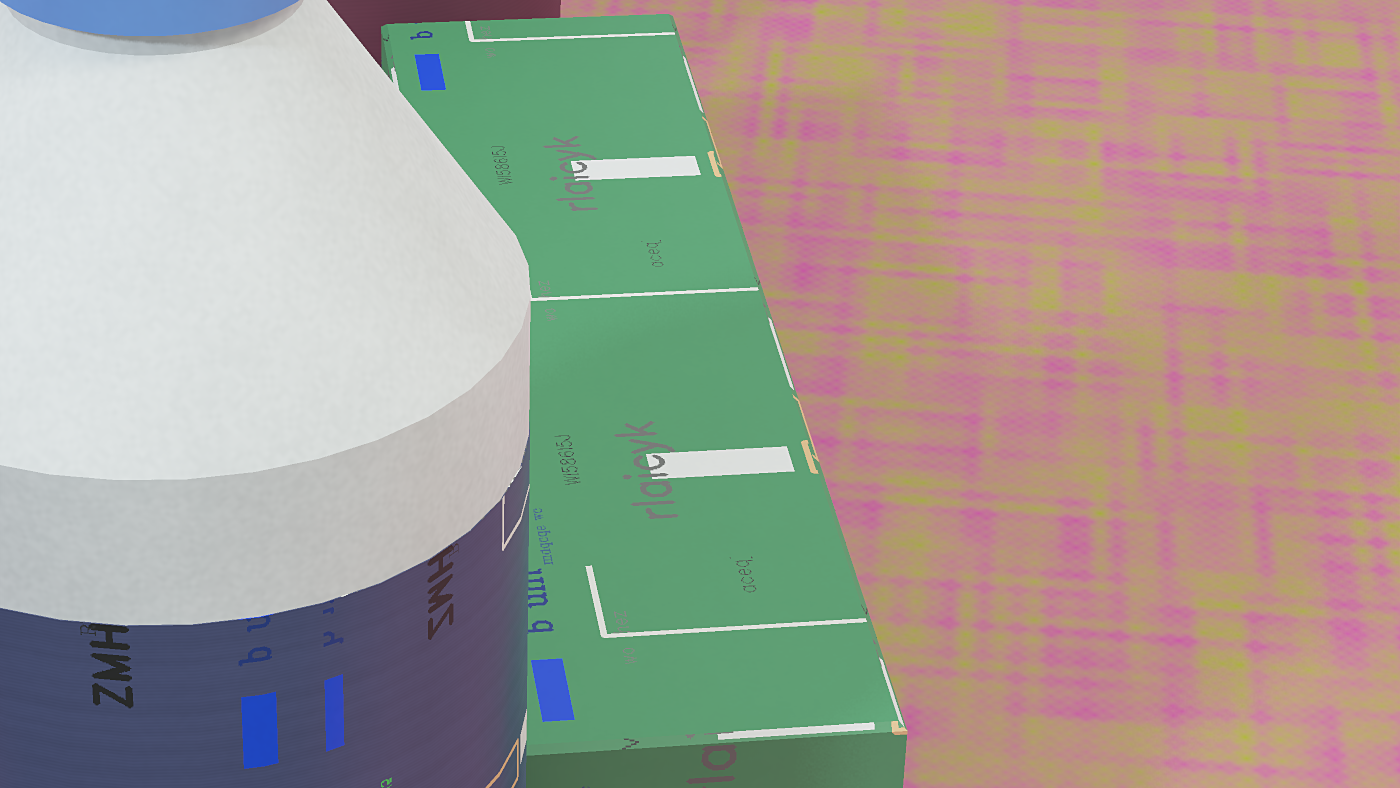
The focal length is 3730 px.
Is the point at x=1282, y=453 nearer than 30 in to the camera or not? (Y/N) Y.
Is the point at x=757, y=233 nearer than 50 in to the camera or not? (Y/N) Y.
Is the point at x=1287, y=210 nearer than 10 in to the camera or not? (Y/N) N.
